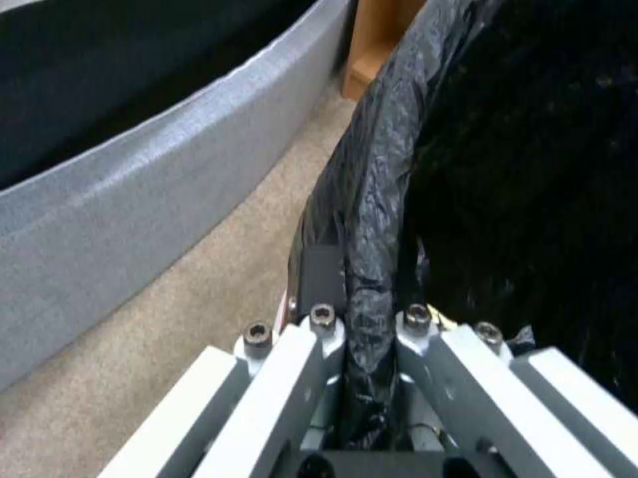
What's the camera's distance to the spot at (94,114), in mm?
360mm
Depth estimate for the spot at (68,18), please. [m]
0.297m
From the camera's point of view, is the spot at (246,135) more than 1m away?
No
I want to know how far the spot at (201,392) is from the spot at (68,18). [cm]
35.4cm
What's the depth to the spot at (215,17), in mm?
441mm
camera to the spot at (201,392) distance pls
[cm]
7.3cm
